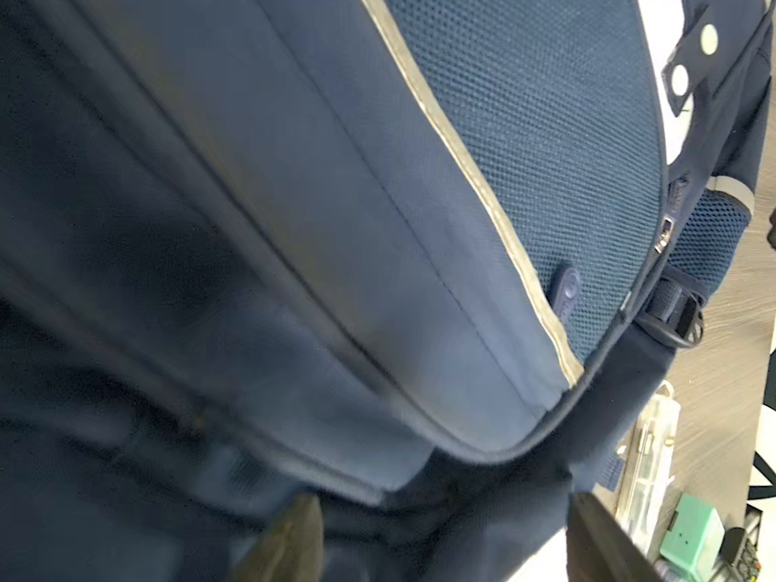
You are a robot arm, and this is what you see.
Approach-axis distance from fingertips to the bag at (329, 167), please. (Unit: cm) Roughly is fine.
4 cm.

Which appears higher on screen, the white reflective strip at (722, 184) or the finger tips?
The white reflective strip at (722, 184).

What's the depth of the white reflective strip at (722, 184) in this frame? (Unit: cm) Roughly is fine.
28 cm.

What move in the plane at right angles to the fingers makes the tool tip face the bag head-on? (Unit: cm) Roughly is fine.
2 cm left, 6 cm up.

